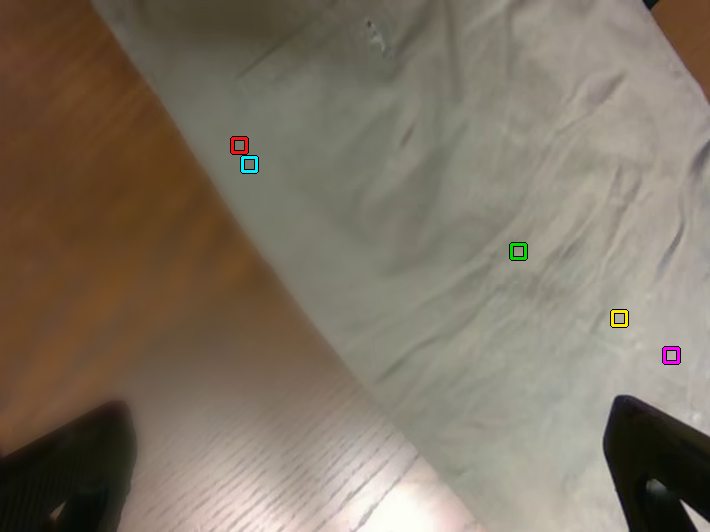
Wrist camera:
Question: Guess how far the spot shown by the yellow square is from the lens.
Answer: That's 29.8 cm.

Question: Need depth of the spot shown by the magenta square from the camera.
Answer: Maybe 31.3 cm.

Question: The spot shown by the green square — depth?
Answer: Roughly 26.7 cm from the viewpoint.

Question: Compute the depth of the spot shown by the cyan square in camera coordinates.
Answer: The depth is 23.3 cm.

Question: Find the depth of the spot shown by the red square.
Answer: Approximately 23.0 cm.

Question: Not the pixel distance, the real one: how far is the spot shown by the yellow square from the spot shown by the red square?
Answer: I'd say 24.9 cm.

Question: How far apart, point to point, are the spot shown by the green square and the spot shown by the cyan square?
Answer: Estimated: 15.3 cm.

